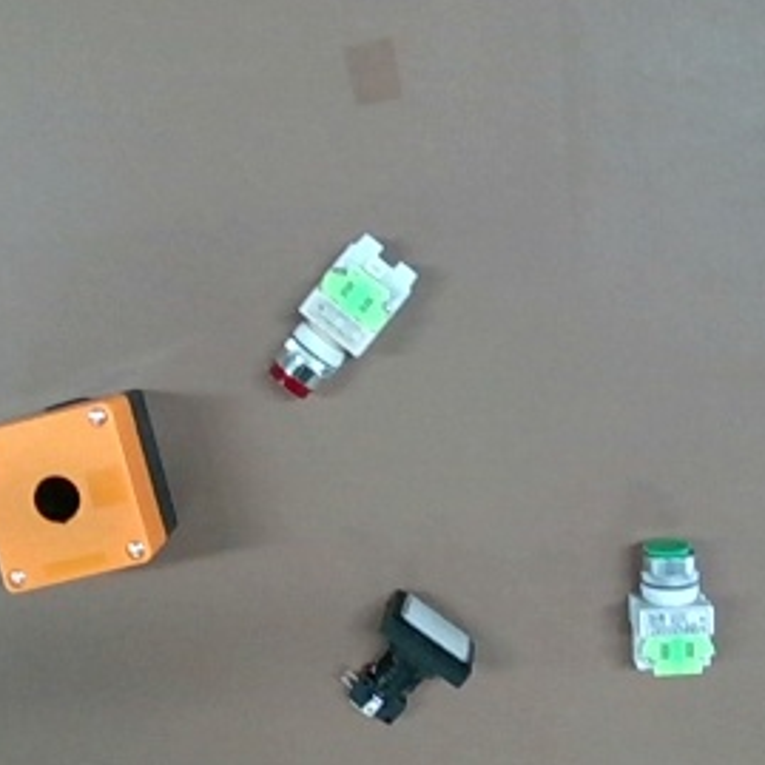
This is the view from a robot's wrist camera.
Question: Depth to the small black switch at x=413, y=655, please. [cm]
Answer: 54.4cm

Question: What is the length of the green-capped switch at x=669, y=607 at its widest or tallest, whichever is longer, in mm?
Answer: 66mm

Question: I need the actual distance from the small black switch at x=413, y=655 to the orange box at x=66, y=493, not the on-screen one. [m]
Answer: 0.185m

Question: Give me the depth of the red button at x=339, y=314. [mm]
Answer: 527mm

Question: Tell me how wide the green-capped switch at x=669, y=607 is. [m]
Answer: 0.041m

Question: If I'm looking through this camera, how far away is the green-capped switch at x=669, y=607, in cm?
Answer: 54.1cm

